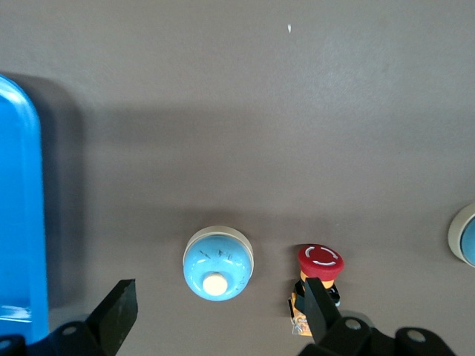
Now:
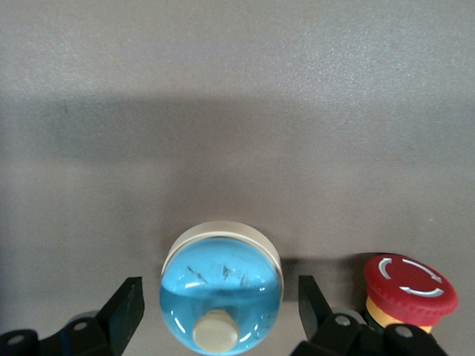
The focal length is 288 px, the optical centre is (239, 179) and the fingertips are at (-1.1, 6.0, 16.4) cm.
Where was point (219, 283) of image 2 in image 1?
[216, 259]
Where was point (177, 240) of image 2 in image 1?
[193, 236]
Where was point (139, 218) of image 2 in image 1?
[171, 222]
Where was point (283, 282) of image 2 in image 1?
[253, 261]
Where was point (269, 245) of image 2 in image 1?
[246, 241]
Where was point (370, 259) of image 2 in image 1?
[303, 247]
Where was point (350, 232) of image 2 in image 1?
[292, 231]
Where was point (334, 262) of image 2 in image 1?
[283, 249]
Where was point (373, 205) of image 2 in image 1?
[304, 216]
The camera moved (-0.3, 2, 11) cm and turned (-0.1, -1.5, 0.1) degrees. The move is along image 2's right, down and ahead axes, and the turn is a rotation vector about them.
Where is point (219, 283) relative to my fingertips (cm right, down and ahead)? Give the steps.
Match in image 1: (216, 259)
Lens distortion: small
Corrected for the turn = (216, 259) rotated by (0.1, 1.5, -0.1) degrees = (224, 258)
Shift in y = 258 − 283 = -25 px
Pixels from centre = 258 − 179 = 79 px
Depth = (focal length × move down − pixels from centre × move ahead) / shift = (288 × 2 − 79 × 11) / (-25) = (576 − 869) / (-25) = -293 / (-25) = 11.7 cm
Right of the camera = (x − centre x) × depth / focal length = (219 − 239) × 11.7 / 288 = -0.8 cm
Down from the camera = (y − centre y) × depth / focal length = (283 − 179) × 11.7 / 288 = 4.2 cm
From the fingertips = (right, down, depth) − fingertips = (-0.8, 4.2, 11.7) − (-1.1, 6.0, 16.4) = (0.3, -1.8, -4.7) cm
Would the fingertips close on that exact spot? no
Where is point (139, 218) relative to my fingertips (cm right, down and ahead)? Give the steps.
Match in image 1: (171, 222)
Lens distortion: small
Corrected for the turn = (171, 222) rotated by (0.1, 1.5, -0.1) degrees = (179, 221)
Shift in x = 179 − 139 = 40 px
Pixels from centre = 179 − 239 = -60 px
Depth = (focal length × move right − pixels from centre × move ahead) / shift = (288 × (-0.3) − (-60) × 11) / 40 = (-86.4 − (-660)) / 40 = 573.6 / 40 = 14.3 cm
Right of the camera = (x − centre x) × depth / focal length = (139 − 239) × 14.3 / 288 = -5.0 cm
Down from the camera = (y − centre y) × depth / focal length = (218 − 179) × 14.3 / 288 = 1.9 cm
From the fingertips = (right, down, depth) − fingertips = (-5.0, 1.9, 14.3) − (-1.1, 6.0, 16.4) = (-3.9, -4.1, -2.1) cm
Would the fingertips close on that exact spot? no
